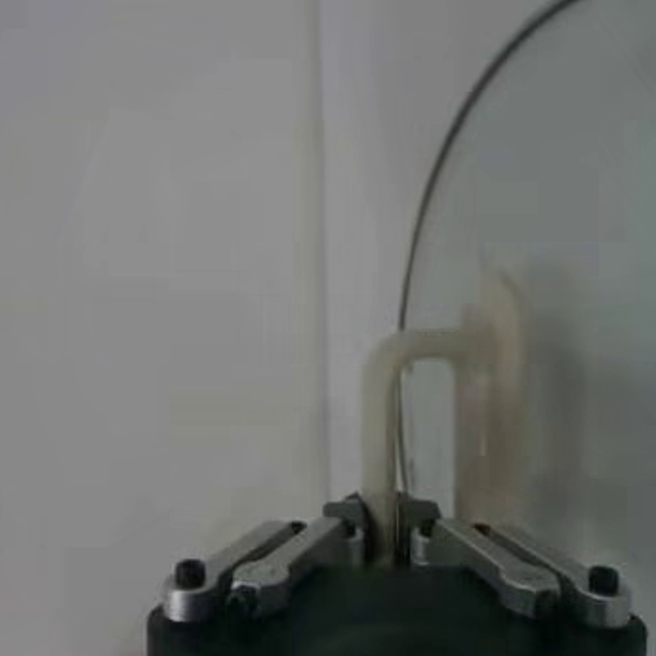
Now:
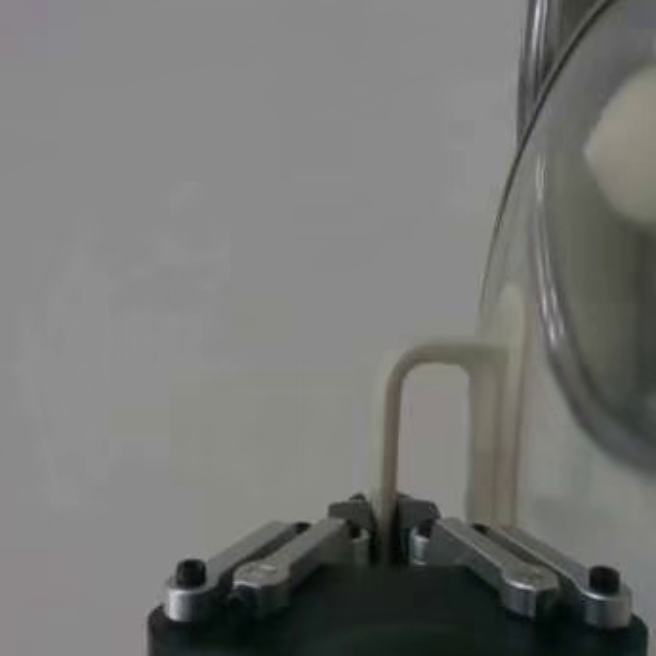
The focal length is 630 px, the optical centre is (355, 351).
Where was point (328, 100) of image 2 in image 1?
out of view
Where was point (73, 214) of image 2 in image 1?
out of view
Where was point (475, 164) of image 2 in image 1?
out of view
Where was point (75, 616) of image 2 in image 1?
out of view
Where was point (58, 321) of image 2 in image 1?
out of view
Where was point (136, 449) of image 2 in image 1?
out of view
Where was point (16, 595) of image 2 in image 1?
out of view
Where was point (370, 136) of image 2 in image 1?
out of view
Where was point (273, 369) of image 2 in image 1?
out of view
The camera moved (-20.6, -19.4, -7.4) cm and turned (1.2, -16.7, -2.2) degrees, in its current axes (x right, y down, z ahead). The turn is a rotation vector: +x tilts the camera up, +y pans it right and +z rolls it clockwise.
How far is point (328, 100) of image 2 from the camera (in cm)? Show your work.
In image 1: out of view, so can't triangulate
Depth by eye ≈ 54.1 cm
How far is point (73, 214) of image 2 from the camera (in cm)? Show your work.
In image 1: out of view, so can't triangulate
Depth by eye ≈ 53.9 cm
